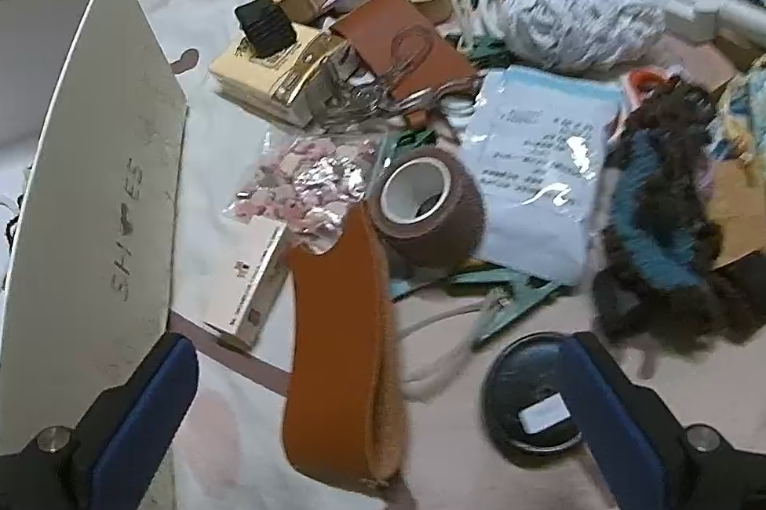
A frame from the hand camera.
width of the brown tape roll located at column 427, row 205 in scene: 4.6 centimeters
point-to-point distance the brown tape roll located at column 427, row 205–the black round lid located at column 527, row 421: 8.9 centimeters
